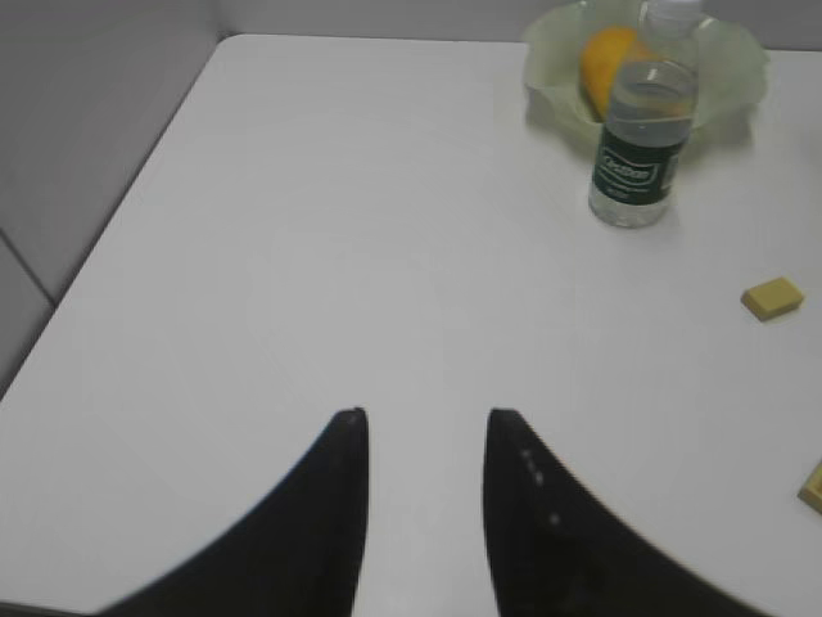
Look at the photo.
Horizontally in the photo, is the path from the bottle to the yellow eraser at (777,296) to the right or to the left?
right
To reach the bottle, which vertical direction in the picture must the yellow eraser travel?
up
